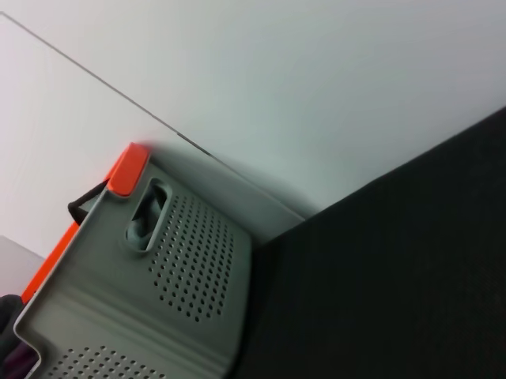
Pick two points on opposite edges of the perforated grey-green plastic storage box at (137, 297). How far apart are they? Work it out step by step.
Physical span ≈ 18.4 cm
Opposite edges: (65, 250), (232, 360)
Span in the image = sqrt((232 - 65)^2 + (360 - 250)^2) = 200 px
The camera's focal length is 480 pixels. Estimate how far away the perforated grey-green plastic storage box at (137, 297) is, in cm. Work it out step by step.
Distance = focal length * physical span / span in the image = 480 * 18.4 / 200 = 44.2 cm
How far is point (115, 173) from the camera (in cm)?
49.4
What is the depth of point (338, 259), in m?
0.44
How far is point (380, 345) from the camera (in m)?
0.34
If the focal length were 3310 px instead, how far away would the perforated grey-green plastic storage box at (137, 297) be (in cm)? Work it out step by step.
Distance = focal length * physical span / span in the image = 3310 * 18.4 / 200 = 304.5 cm
